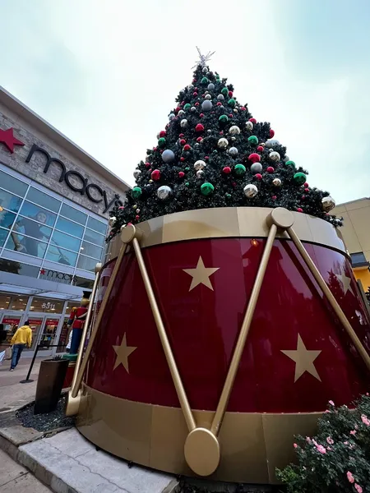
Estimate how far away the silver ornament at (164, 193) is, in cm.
352.0
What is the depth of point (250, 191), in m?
3.168
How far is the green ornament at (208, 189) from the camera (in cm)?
320.8
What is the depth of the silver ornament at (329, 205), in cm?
348.2
